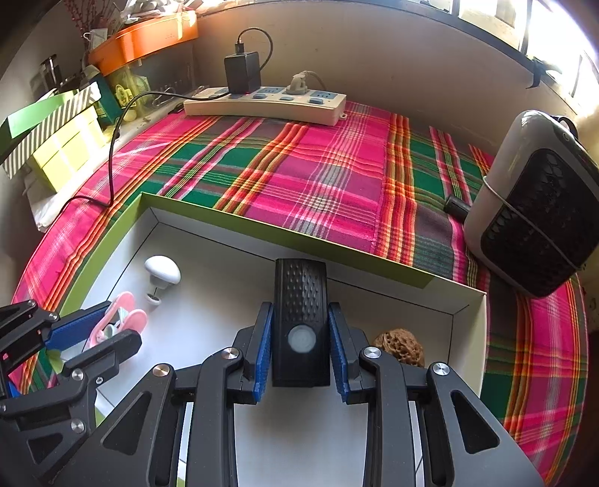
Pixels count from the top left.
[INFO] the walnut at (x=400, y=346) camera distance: 9.3 cm
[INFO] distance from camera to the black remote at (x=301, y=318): 10.5 cm
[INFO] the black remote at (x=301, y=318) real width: 2.6 cm
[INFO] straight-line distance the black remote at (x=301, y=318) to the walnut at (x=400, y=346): 4.9 cm
